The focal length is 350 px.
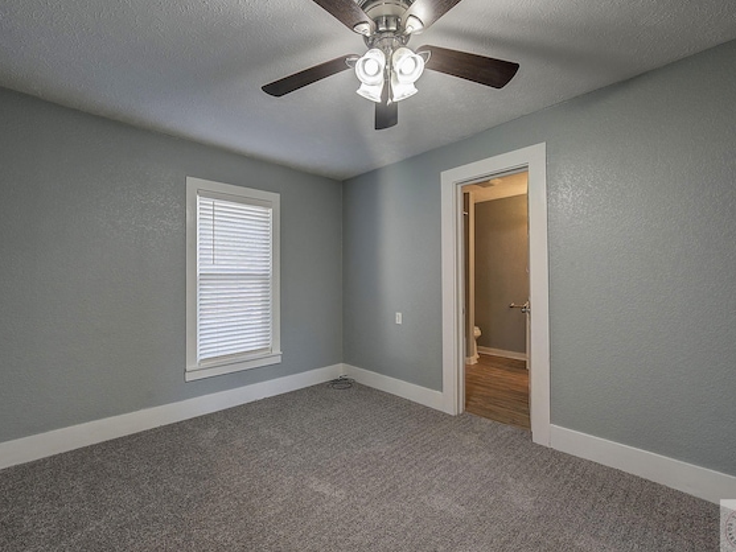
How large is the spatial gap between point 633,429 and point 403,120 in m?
2.56

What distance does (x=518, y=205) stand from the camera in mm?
5432

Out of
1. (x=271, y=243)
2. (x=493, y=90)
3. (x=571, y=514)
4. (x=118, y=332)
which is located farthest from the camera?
(x=271, y=243)

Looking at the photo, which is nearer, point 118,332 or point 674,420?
point 674,420

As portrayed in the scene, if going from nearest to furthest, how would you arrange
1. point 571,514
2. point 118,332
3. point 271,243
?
point 571,514 → point 118,332 → point 271,243

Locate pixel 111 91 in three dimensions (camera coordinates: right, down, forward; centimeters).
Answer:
(-165, -118, 226)

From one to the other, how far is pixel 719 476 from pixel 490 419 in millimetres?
1396

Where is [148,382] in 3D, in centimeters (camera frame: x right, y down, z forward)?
(-176, 85, 281)

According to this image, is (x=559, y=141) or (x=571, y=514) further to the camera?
(x=559, y=141)

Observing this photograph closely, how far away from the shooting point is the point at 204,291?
317 centimetres

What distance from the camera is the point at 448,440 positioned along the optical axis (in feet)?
8.63

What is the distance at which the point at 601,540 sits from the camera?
64.0 inches

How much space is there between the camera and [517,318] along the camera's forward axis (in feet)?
17.8

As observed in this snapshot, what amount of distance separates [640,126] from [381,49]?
170 cm

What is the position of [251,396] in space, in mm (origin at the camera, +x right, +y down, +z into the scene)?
(-1132, 1177, 3426)

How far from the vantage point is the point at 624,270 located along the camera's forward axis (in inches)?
87.2

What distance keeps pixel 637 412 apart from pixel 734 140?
1.58 meters

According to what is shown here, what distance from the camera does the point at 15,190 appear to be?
228cm

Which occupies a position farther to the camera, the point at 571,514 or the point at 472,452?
the point at 472,452

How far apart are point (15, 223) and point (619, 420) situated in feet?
13.3

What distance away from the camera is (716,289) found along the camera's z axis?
1899 millimetres

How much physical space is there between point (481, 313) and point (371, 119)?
4.14 m

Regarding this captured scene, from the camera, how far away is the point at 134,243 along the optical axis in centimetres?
276
